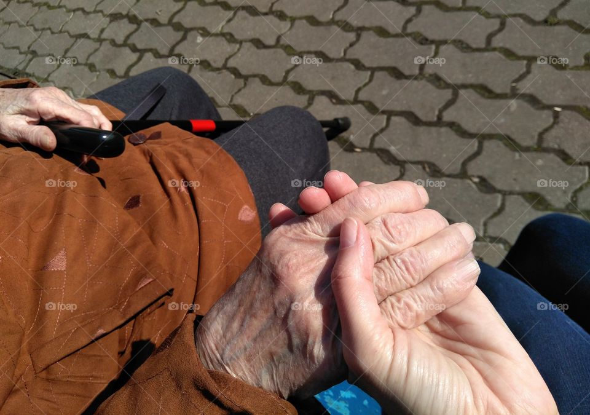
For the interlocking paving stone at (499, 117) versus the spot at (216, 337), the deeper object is the interlocking paving stone at (499, 117).
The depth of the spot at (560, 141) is 1.27 m.
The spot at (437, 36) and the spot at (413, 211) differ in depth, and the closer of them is the spot at (413, 211).
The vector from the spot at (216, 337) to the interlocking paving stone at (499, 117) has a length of 0.93 m.
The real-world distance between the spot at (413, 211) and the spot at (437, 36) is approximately 0.93 m.
